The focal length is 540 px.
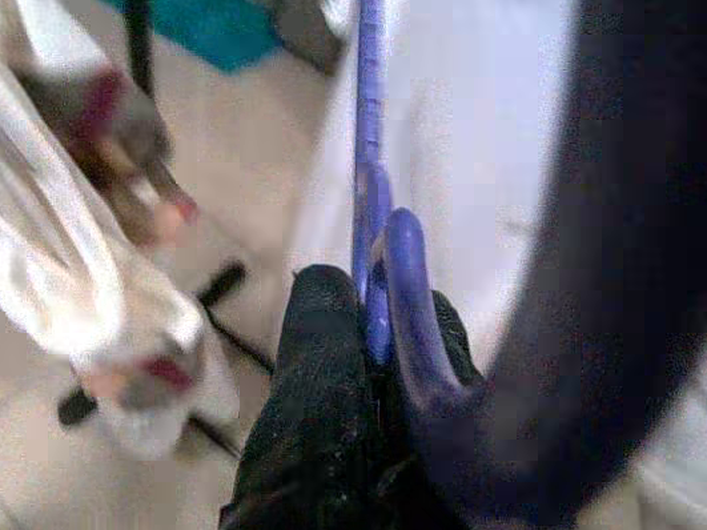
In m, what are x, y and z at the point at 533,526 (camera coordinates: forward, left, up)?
(0.062, -0.020, -0.030)

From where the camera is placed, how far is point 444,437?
69 mm

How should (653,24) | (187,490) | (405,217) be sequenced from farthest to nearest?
(187,490)
(405,217)
(653,24)

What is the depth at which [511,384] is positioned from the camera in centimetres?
6.5

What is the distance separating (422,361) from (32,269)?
31.8 centimetres

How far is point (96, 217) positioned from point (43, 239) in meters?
0.041

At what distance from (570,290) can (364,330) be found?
29mm

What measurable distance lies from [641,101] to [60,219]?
306mm

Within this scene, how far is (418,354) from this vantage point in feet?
0.222

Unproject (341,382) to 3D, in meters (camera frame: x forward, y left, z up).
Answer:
(0.065, 0.002, -0.014)

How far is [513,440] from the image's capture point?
0.206 ft

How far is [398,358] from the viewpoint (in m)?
0.069

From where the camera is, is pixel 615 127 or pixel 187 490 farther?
pixel 187 490

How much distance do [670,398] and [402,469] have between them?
0.031 meters

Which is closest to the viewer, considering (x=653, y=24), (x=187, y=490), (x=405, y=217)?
(x=653, y=24)

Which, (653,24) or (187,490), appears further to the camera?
(187,490)

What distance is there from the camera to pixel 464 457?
0.220ft

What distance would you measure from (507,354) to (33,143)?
0.878 ft

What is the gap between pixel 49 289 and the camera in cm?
31.8

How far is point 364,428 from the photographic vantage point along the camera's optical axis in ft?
0.214

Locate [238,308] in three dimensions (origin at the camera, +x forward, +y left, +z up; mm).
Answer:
(934, 202, -76)

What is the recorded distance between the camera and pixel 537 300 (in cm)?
6.3
